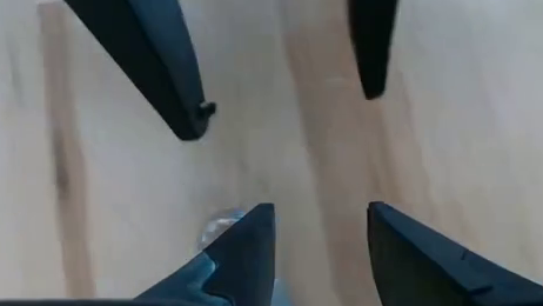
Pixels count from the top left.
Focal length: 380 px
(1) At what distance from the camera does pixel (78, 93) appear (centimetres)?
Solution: 13.9 cm
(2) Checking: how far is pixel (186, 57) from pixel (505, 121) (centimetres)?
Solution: 11.5 cm
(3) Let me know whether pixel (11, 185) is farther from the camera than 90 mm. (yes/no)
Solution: Yes
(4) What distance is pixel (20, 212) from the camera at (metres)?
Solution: 0.133 m
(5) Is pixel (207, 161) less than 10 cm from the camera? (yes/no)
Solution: No
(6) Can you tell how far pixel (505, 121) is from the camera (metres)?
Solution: 0.134 m
